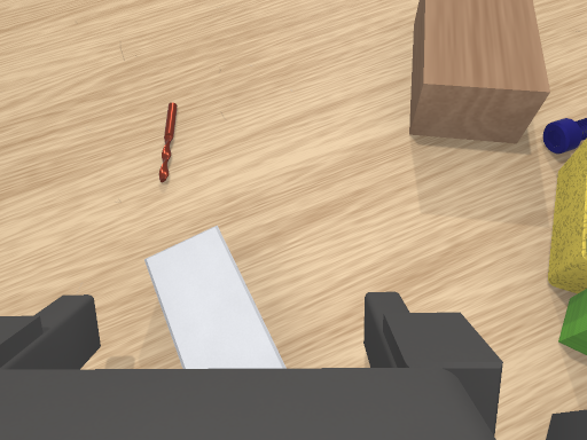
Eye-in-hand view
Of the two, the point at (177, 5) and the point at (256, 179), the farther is the point at (177, 5).
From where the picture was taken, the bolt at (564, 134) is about 22 cm away.
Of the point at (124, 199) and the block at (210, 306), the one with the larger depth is the point at (124, 199).
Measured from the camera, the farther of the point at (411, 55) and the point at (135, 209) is the point at (411, 55).
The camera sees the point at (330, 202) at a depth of 22 cm.
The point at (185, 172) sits 24 cm from the camera.
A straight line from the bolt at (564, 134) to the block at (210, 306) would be 21 cm long.
